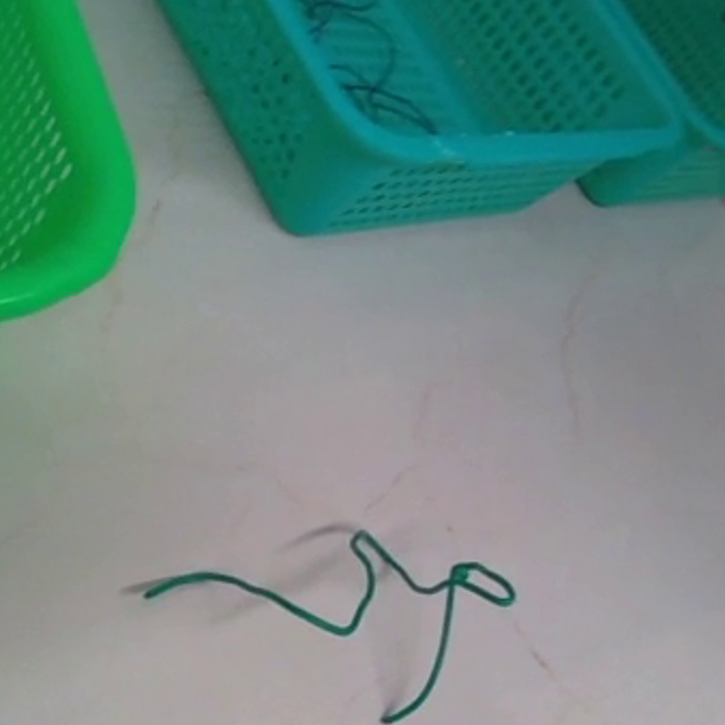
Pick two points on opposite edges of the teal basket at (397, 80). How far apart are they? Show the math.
Real size: about 26.8 cm
Edge pixels: (206, 86), (666, 86)
Apparent size = 666 - 206 = 460 px
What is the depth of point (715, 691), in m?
0.440
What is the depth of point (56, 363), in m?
0.352
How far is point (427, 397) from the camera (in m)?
0.441
